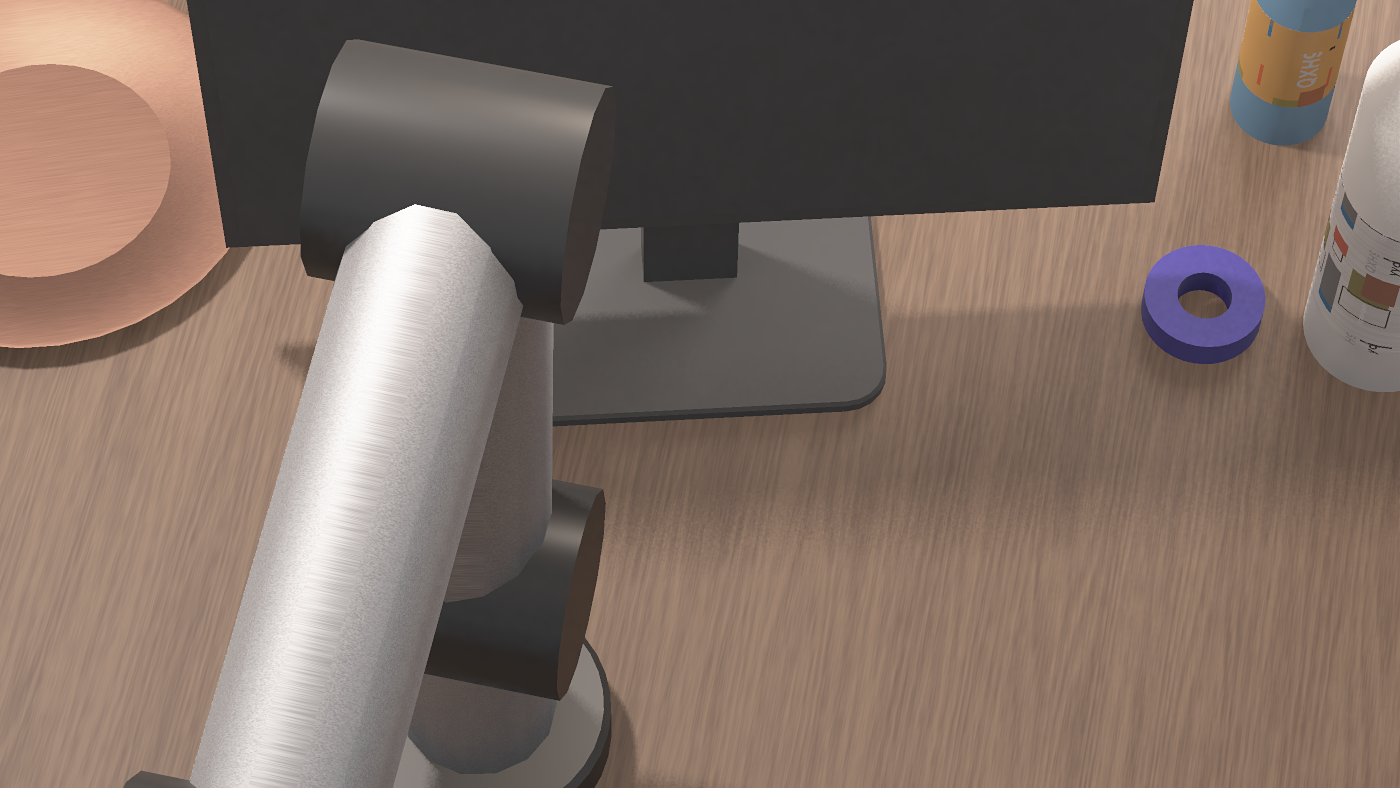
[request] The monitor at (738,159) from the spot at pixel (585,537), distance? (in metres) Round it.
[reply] 0.3 m.
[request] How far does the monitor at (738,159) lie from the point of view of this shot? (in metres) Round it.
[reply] 2.3 m.
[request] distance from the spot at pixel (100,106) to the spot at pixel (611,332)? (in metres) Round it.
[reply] 0.4 m.
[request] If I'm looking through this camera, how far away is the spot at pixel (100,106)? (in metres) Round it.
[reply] 2.4 m.
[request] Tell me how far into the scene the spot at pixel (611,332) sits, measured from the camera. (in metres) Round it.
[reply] 2.4 m.
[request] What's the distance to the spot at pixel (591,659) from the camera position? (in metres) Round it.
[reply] 2.2 m.
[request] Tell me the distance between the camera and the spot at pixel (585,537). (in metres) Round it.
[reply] 2.0 m.
